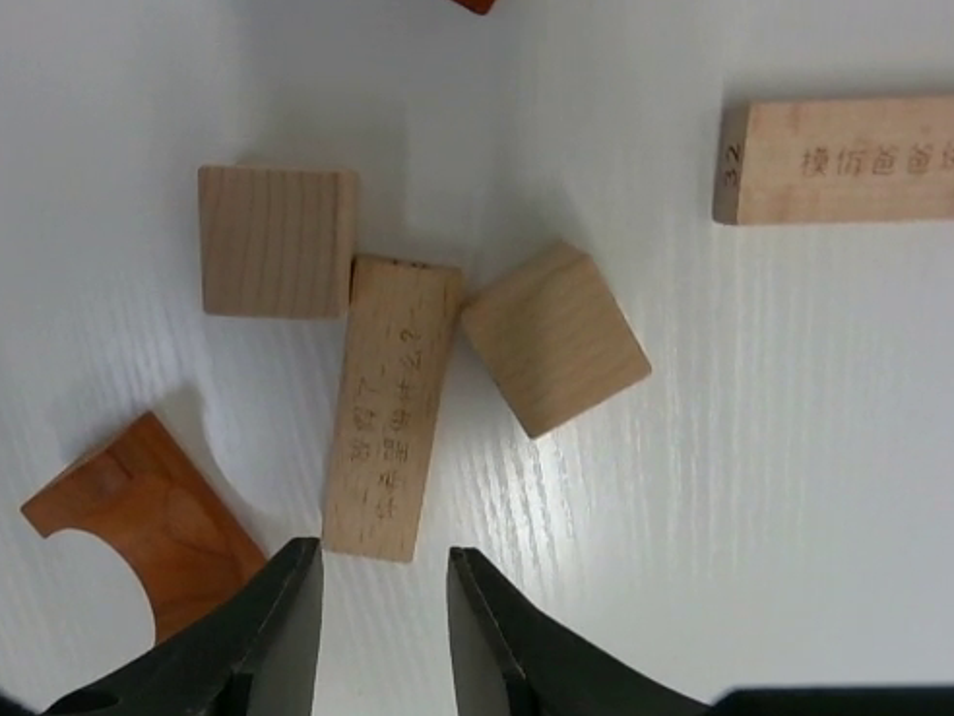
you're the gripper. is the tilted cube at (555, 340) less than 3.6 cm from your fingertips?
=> nope
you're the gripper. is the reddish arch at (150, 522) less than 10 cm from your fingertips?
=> yep
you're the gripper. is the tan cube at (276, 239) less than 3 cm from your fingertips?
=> nope
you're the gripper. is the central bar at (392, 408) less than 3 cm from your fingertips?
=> nope
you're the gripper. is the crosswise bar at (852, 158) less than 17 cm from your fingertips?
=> yep
